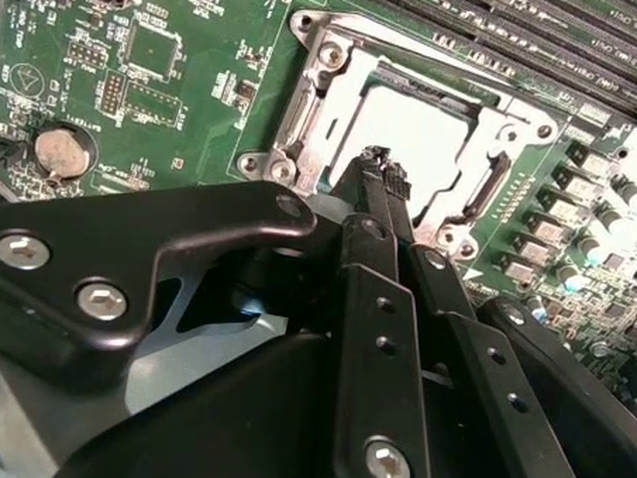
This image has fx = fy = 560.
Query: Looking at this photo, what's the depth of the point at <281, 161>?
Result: roughly 204 mm
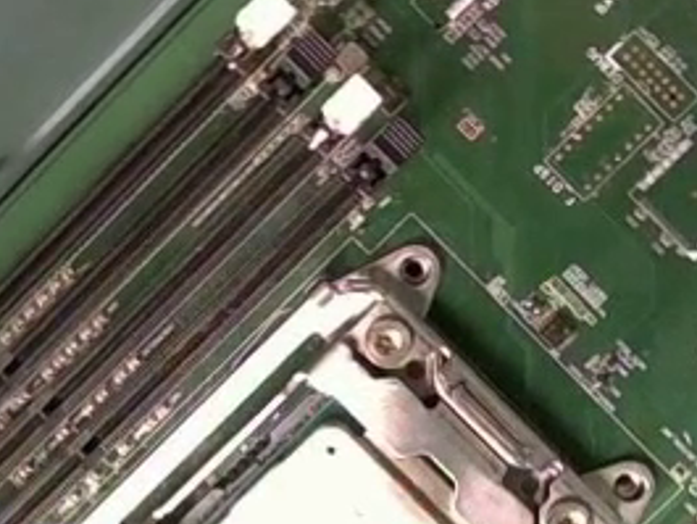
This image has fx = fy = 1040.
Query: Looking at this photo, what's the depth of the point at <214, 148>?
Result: roughly 187 mm
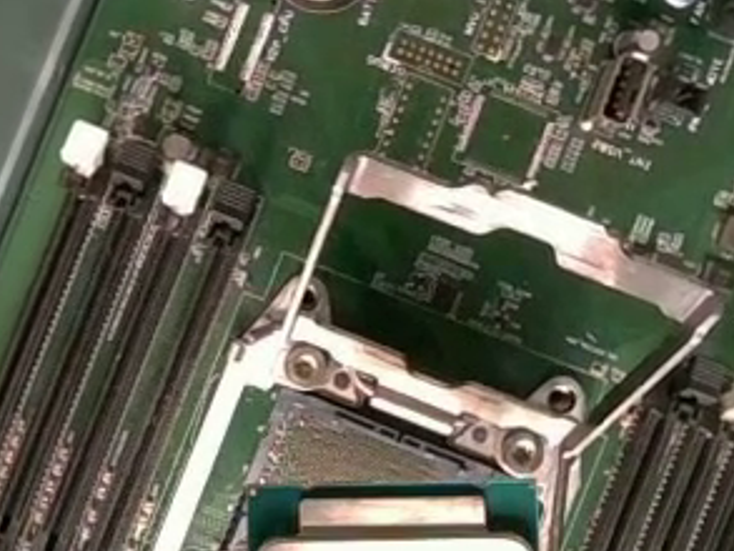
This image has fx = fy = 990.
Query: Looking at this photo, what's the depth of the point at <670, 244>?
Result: roughly 205 mm
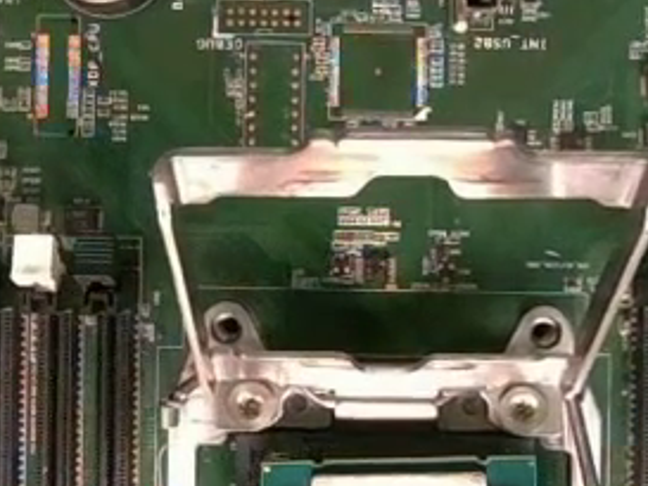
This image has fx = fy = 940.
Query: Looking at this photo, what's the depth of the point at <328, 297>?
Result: roughly 167 mm
